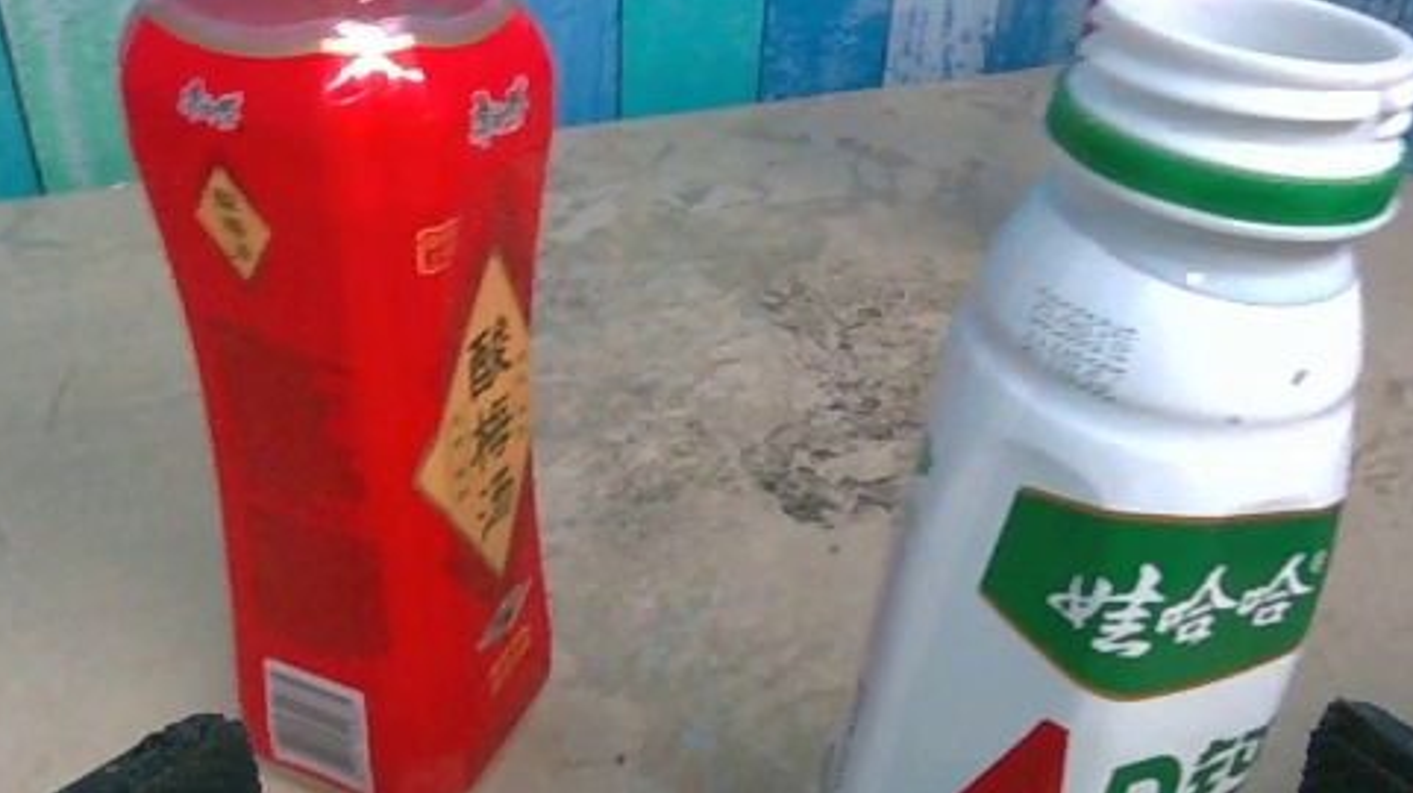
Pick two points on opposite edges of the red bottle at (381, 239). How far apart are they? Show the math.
Real size ≈ 6.3 cm
Edges: (163, 239), (539, 239)
Size in pixels = 539 - 163 = 376 px
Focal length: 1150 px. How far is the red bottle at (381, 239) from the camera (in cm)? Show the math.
Distance from the camera = focal length * real size / size in pixels = 1150 * 6.3 / 376 = 19.3 cm
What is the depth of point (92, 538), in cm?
31.8
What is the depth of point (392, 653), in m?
0.23
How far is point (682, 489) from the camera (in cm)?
36.5
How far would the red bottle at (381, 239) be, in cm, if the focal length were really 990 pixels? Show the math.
Distance from the camera = focal length * real size / size in pixels = 990 * 6.3 / 376 = 16.6 cm
